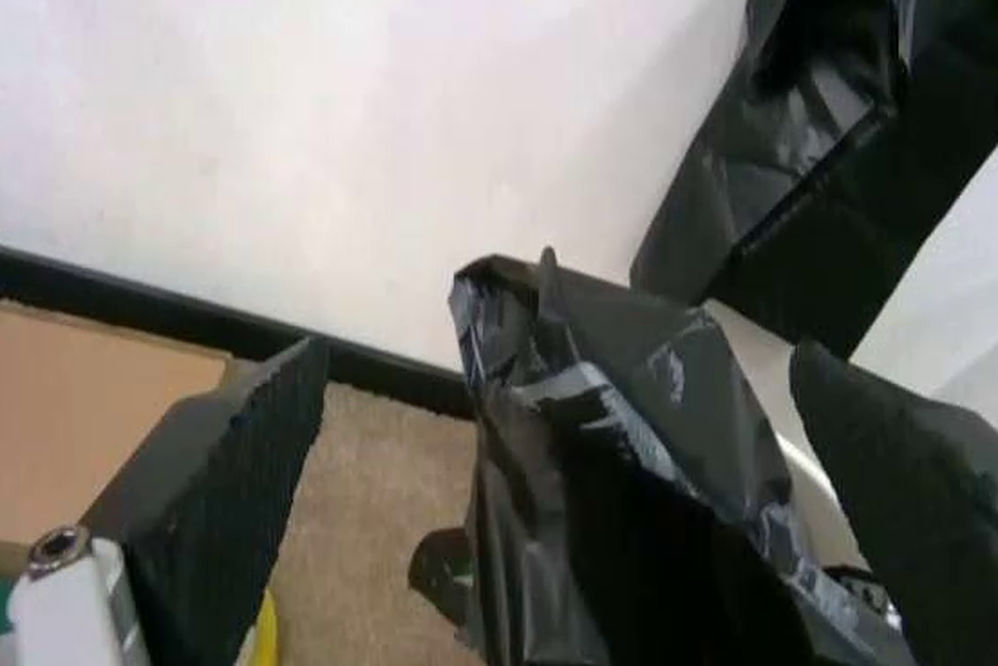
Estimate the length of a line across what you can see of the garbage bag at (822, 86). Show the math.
True size ≈ 20.9 cm
Opposite edges: (747, 32), (962, 188)
Apparent size = √((962 - 747)² + (188 - 32)²) = 266 px
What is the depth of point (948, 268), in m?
0.584
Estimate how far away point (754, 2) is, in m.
0.466
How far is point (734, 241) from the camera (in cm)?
47.7
